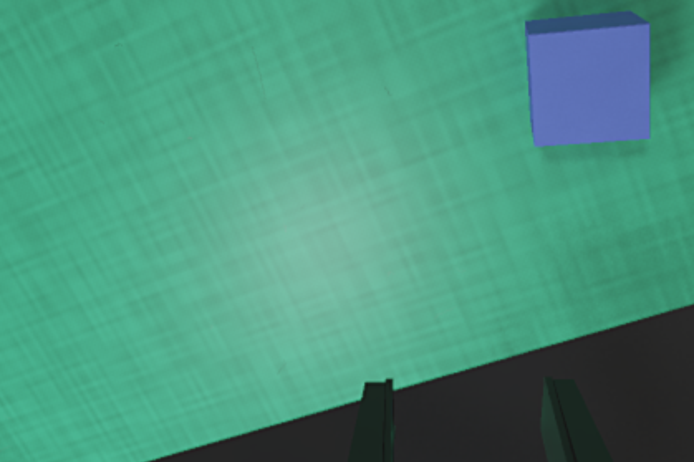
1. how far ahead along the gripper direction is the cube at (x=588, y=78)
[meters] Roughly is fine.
Looks like 0.12 m.
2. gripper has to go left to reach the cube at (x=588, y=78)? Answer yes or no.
no
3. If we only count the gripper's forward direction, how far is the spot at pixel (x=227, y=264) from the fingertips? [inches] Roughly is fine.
6 in.
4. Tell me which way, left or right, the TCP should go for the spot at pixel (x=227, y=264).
My answer: left.
